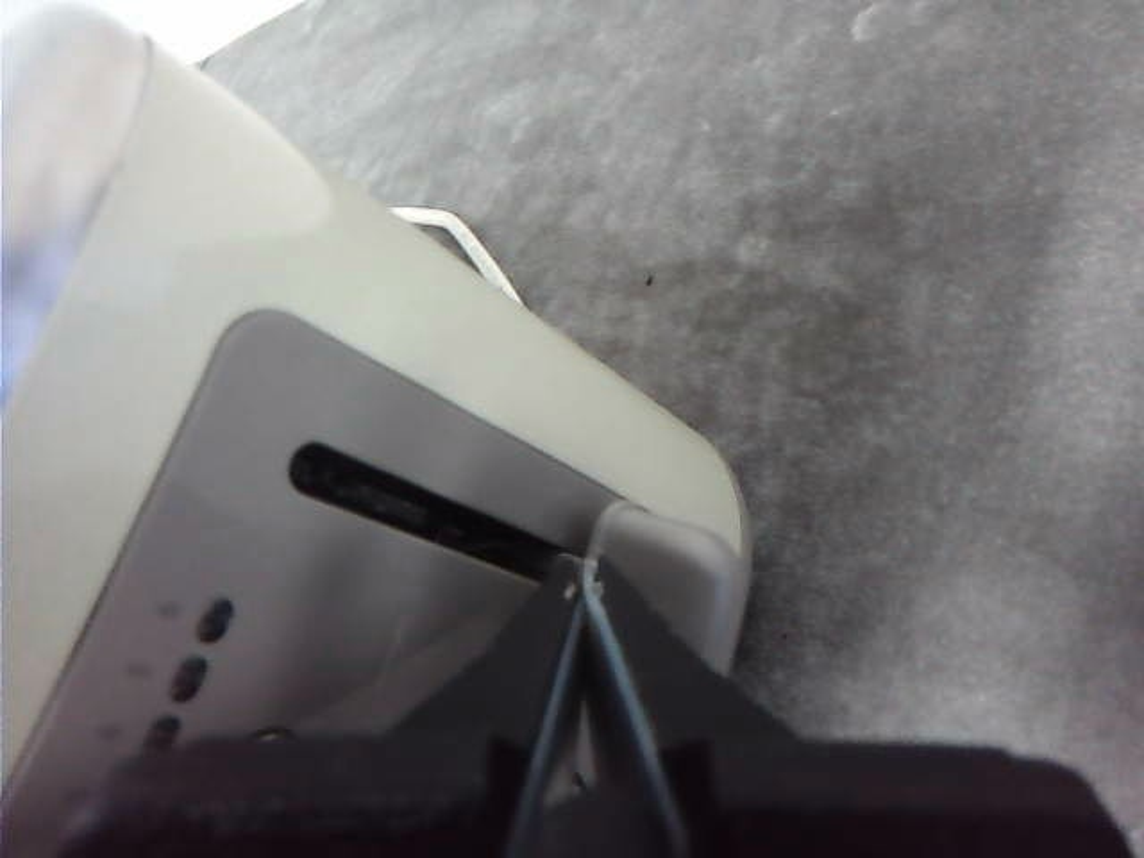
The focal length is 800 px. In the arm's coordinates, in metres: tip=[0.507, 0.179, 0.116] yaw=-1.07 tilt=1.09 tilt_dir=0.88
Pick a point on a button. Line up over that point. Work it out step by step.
Button: at (671, 569)
Going straight down, the gripper lands at: (819, 744)
Offset right in the picture ≈ -0.005 m
Offset up in the picture ≈ 0.022 m
Picture right, in the arm's axes = (cos(yaw), sin(yaw)) = (cos(-1.07), sin(-1.07)) = (0.480, -0.877)
Picture up, in the arm's axes = (-sin(yaw), cos(yaw)) = (0.877, 0.480)
Move = offset right × picture right + offset up × picture up = -0.005 × (0.480, -0.877) + 0.022 × (0.877, 0.480) = (0.017, 0.015) m
Goal = tip + move = (0.507, 0.179) + (0.017, 0.015) = (0.524, 0.194) m
Length of the move = √(0.017² + 0.015²) = 0.023 m
Already lined up (within 0.02 m)? 0.023 ≥ 0.02, so no
